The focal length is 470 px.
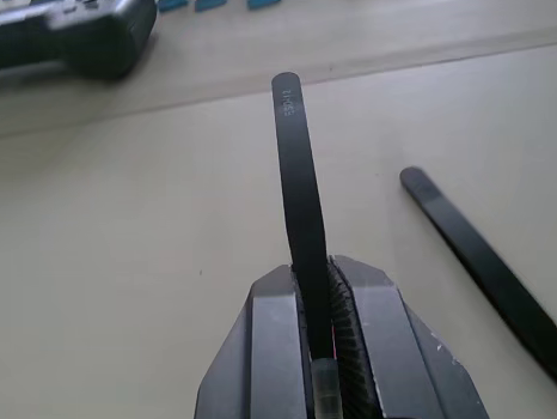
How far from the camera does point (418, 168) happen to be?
158 millimetres

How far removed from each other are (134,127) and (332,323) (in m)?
0.166

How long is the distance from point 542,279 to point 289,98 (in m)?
0.082

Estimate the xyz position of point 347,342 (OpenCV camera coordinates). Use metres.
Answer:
(0.011, 0.021, 0.073)

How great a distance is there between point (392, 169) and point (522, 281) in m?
0.056

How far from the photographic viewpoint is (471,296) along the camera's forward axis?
0.413ft

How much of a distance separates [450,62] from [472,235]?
0.317 ft

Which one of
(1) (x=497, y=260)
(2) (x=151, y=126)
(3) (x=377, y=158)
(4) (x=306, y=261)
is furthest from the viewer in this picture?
(2) (x=151, y=126)

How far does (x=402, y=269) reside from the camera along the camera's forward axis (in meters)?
0.135

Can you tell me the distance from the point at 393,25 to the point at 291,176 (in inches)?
6.28

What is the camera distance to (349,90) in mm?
203

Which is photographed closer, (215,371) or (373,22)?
(215,371)

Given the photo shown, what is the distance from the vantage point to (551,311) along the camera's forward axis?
4.64 inches

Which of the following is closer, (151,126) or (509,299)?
(509,299)

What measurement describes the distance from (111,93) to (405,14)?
0.517ft

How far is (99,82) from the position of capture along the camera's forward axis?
0.867ft

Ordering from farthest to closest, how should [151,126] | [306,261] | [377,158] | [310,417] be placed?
[151,126] → [377,158] → [306,261] → [310,417]

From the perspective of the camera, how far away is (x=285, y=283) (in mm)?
83

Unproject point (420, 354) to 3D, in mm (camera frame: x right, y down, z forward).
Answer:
(20, 20, 65)

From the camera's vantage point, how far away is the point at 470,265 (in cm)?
13.0

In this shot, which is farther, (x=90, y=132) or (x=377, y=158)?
(x=90, y=132)

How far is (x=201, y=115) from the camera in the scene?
0.214 m

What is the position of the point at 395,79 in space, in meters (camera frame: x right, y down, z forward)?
(0.049, -0.054, 0.202)
